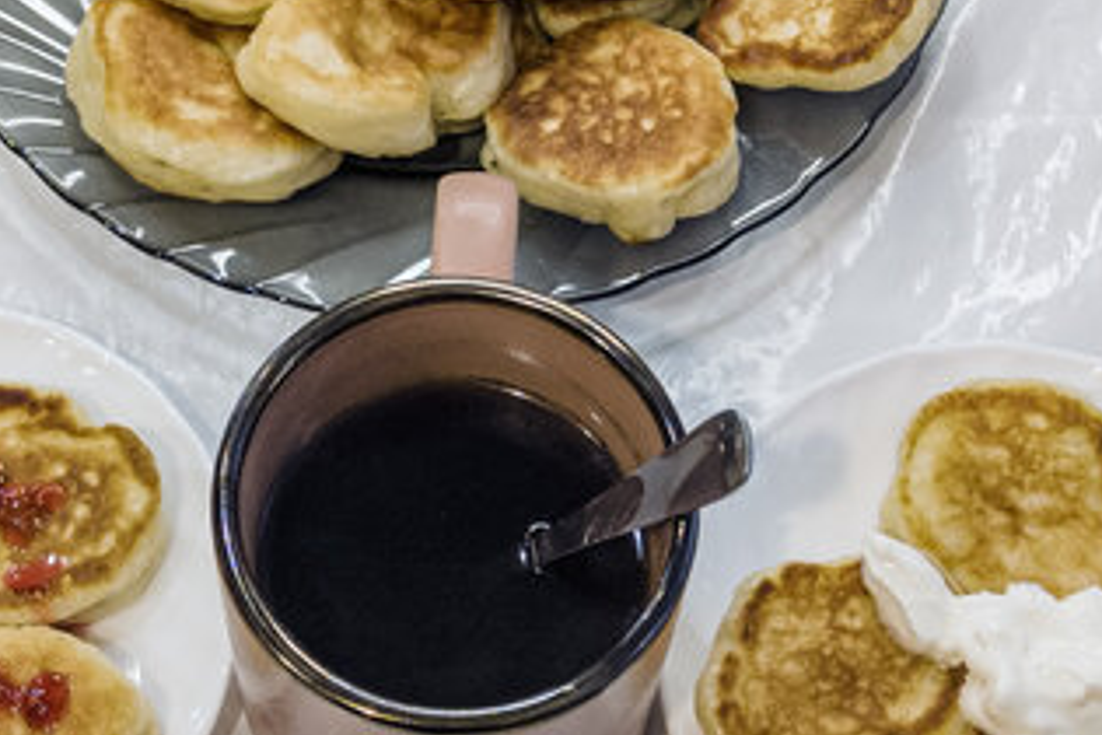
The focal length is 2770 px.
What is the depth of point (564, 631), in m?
0.547
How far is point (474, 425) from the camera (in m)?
0.570
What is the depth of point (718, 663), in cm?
58.5
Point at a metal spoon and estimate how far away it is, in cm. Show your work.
Position in the image: (652, 491)
Opposite edges: (523, 558), (750, 439)
Size in the image = √((750 - 523)² + (558 - 439)²) = 256 px
Actual size ≈ 4.8 cm
Distance = focal length × actual size / size in the image = 2770 × 4.8 / 256 = 51.9 cm
